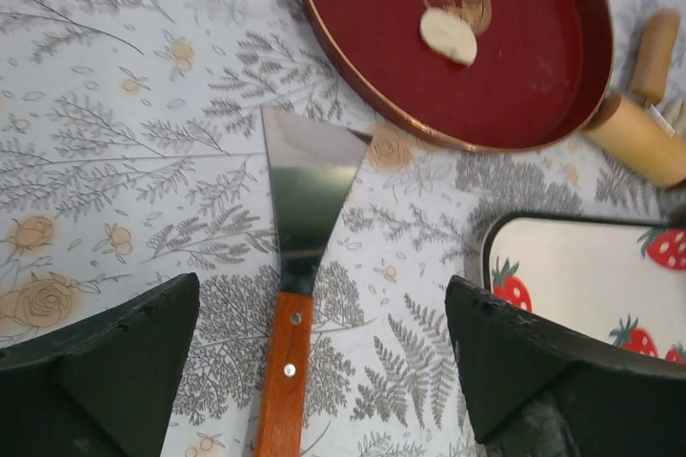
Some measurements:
1. Distance of the dumpling wrapper at pixel (447, 32) from the gripper fingertips (cm)?
around 28.3 cm
2. Test item: indicate whether the tray at pixel (617, 278) is located left or right of the gripper.
right
3. Which side of the fingers is the metal scraper at pixel (314, 149) on, and how far over (cm)?
0.5 cm left
4. Along the gripper's forward direction, how far do the fingertips have left to the metal scraper at pixel (314, 149) (cm)?
around 14.9 cm
5. Approach-axis distance from fingertips to the tray at pixel (617, 278), please. Use cm.
around 11.2 cm
